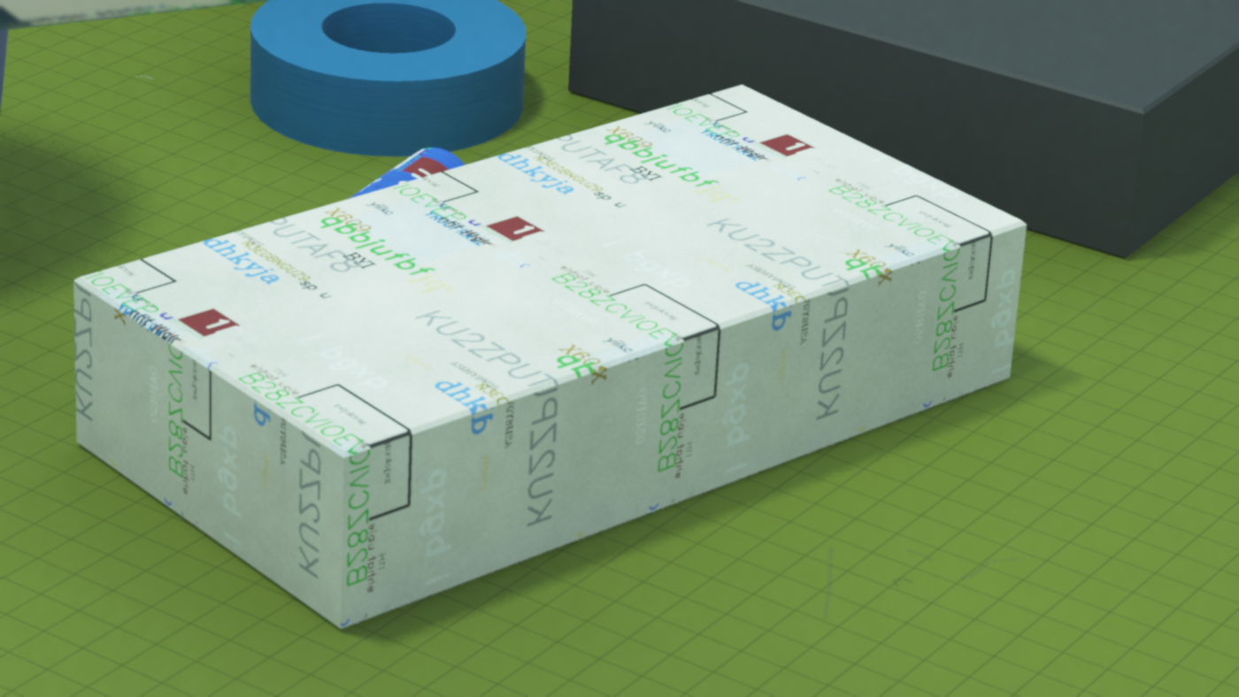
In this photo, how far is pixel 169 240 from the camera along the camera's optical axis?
2.676 feet

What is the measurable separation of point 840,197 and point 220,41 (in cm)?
21.7

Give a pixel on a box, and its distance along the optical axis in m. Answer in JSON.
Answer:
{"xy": [539, 345], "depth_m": 0.697}

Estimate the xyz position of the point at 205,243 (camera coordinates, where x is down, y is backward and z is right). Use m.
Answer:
(-0.021, -0.729, -0.081)

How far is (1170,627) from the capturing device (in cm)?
68.8

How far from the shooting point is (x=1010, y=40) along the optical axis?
2.781 ft

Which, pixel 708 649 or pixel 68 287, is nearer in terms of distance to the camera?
pixel 708 649

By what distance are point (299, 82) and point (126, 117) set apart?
0.045m

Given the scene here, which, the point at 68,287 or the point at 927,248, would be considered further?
the point at 68,287

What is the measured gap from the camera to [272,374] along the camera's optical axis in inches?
26.80

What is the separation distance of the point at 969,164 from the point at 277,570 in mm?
231

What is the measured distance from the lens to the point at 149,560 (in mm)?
691

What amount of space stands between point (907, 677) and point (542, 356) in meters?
0.092

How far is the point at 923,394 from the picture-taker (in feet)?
2.486

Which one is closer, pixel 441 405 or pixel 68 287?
pixel 441 405

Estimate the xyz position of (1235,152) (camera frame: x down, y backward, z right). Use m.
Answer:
(-0.046, -0.871, 0.145)

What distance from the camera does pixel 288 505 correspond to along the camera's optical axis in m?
0.674

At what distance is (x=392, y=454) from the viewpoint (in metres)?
0.663
